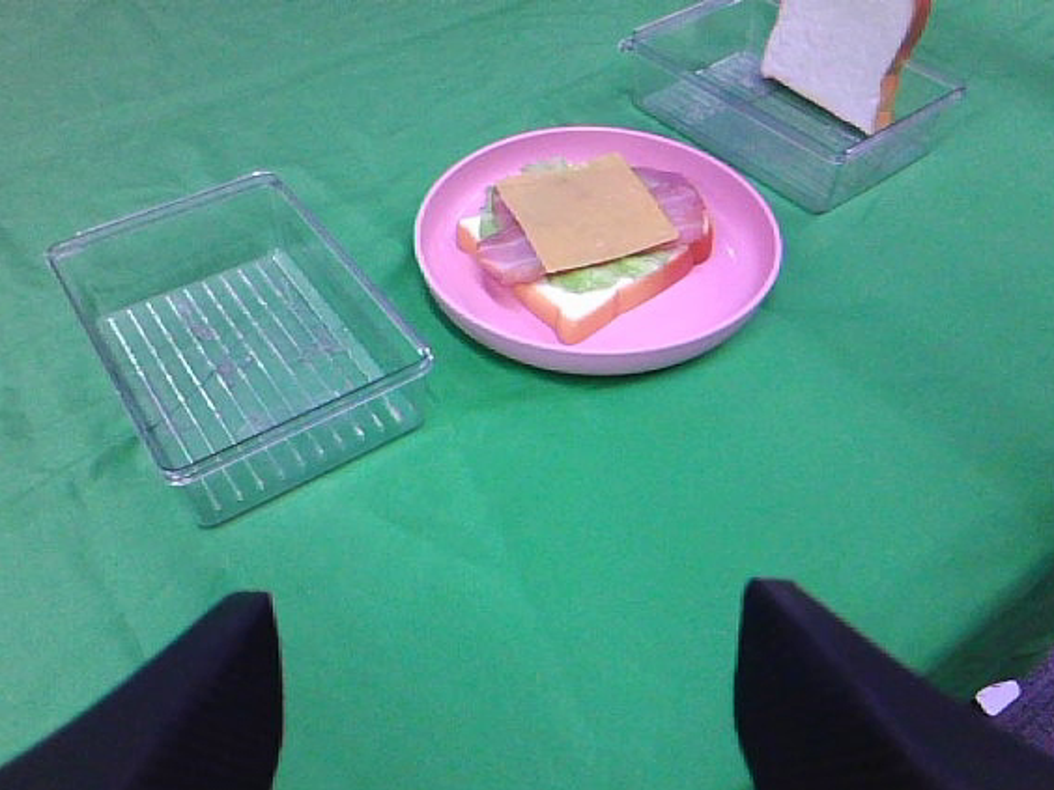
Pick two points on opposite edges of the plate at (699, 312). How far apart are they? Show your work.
Actual span ≈ 20.8 cm
Edge pixels: (416, 238), (780, 262)
Apparent span = √((780 − 416)² + (262 − 238)²) = 365 px
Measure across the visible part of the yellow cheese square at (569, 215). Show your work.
Actual span ≈ 8.1 cm
Edge pixels: (524, 229), (649, 193)
Apparent span = √((649 − 524)² + (229 − 193)²) = 130 px
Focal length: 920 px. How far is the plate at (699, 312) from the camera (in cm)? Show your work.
Distance from the camera = focal length × actual span / apparent span = 920 × 20.8 / 365 = 52.4 cm
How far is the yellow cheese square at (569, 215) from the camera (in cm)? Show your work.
Distance from the camera = focal length × actual span / apparent span = 920 × 8.1 / 130 = 57.3 cm
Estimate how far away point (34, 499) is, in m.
0.447
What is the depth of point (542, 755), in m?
0.363
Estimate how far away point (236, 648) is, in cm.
10.2
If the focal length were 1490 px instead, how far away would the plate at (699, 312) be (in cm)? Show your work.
Distance from the camera = focal length × actual span / apparent span = 1490 × 20.8 / 365 = 84.9 cm
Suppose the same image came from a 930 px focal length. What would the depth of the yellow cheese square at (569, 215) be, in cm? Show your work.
Distance from the camera = focal length × actual span / apparent span = 930 × 8.1 / 130 = 57.9 cm
